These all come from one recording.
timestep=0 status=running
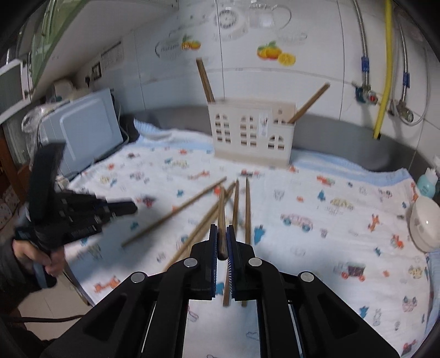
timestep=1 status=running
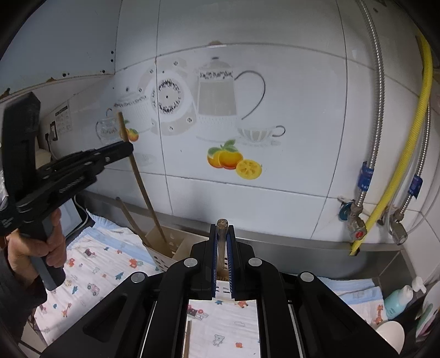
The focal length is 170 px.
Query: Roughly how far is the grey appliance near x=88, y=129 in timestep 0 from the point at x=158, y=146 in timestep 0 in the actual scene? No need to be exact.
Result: Roughly 284 mm
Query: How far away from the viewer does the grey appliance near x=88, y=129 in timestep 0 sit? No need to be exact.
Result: Roughly 441 mm
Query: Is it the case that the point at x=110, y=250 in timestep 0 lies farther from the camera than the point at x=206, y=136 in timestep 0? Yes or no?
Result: No
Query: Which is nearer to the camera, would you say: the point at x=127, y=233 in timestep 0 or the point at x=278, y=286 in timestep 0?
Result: The point at x=278, y=286 in timestep 0
